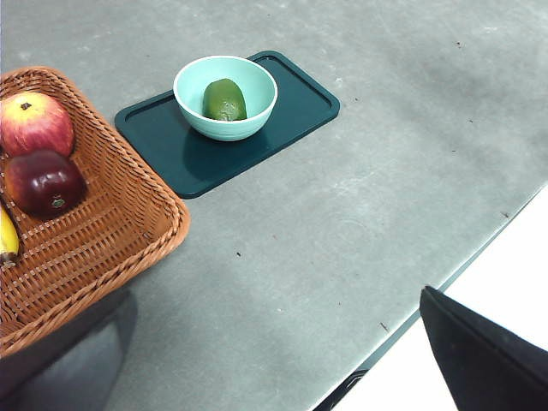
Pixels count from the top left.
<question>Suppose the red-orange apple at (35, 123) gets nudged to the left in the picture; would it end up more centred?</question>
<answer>No</answer>
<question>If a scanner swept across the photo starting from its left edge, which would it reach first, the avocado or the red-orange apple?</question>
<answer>The red-orange apple</answer>
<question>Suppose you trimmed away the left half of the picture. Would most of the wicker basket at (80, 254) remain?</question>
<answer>No</answer>
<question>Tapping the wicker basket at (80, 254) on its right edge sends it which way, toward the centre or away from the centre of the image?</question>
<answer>Away from the centre</answer>
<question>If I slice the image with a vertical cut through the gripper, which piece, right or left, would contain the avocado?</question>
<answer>Left</answer>
